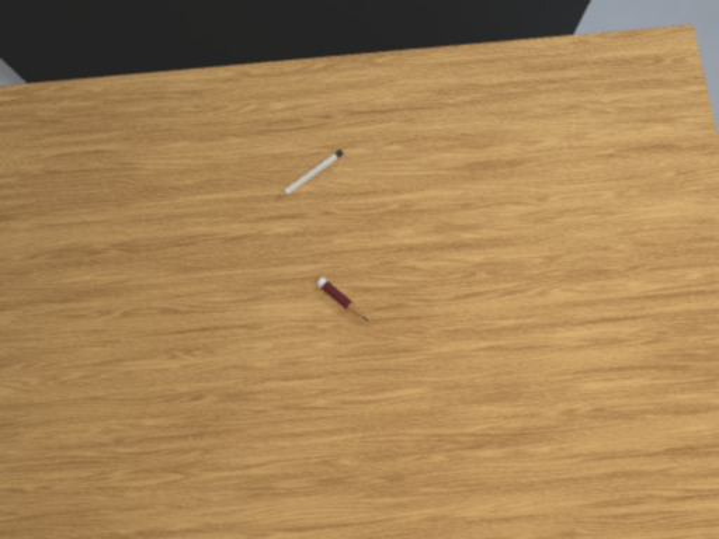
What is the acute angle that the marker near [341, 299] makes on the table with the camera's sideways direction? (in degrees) 40
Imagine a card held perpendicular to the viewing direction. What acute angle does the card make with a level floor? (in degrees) 13
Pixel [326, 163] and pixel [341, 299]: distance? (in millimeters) 212
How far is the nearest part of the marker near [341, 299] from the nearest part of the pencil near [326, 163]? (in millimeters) 139
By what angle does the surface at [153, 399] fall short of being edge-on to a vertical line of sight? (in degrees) 90
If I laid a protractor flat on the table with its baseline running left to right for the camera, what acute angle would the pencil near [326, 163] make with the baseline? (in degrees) 37
